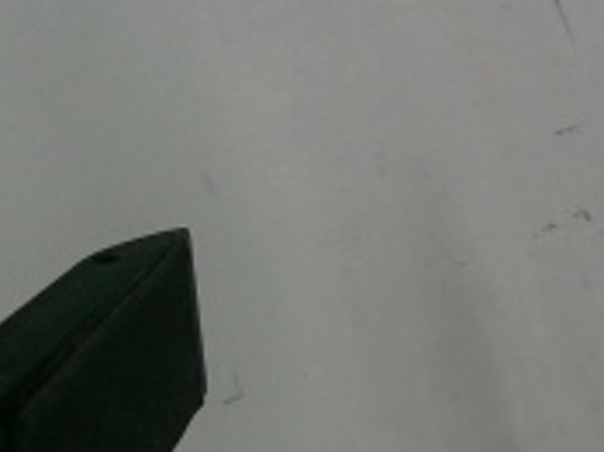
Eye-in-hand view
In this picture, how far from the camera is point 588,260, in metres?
Maybe 0.22 metres.
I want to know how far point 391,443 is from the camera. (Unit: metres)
0.22 metres.
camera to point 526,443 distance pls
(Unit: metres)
0.21 metres, roughly.
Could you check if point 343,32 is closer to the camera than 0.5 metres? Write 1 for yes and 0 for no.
1
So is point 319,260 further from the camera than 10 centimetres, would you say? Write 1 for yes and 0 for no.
1
